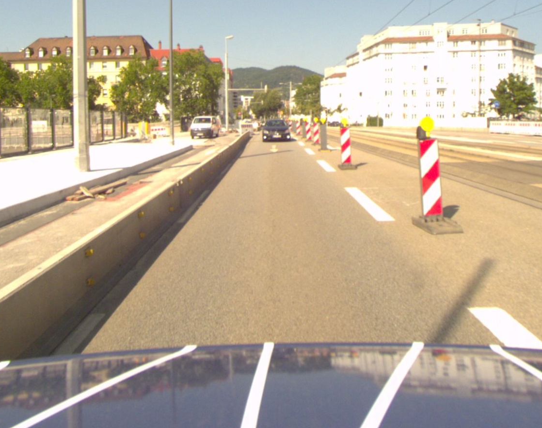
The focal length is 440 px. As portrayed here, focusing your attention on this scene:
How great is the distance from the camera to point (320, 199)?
356 inches

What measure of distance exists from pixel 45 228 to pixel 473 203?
24.6 ft

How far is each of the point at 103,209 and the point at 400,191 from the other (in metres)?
6.06

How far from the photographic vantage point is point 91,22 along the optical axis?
11.1 m

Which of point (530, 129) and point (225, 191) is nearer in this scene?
point (225, 191)

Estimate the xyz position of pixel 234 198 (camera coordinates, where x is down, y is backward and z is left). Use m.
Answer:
(-0.34, -9.23, 0.78)

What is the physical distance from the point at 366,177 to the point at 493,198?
12.0ft

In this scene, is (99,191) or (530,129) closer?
(99,191)

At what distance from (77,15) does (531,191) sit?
1130 centimetres

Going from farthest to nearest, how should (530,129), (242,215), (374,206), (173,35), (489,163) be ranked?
(530,129), (173,35), (489,163), (374,206), (242,215)

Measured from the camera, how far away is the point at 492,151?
654 inches

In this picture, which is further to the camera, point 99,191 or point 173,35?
point 173,35

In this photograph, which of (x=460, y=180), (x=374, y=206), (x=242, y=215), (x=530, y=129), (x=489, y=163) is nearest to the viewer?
(x=242, y=215)

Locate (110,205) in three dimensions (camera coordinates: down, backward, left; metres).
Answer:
(-0.23, -9.42, 3.41)

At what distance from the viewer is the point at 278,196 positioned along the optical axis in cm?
933

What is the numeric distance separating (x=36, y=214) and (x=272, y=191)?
4695mm

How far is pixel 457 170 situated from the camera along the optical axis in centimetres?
1136

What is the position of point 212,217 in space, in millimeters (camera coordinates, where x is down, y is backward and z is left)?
(25, -7679, 1020)

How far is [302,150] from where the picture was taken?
20953 mm

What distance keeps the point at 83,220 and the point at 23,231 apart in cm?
91

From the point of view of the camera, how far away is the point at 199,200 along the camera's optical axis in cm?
909

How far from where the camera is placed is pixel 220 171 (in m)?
13.2

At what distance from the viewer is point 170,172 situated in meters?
14.2
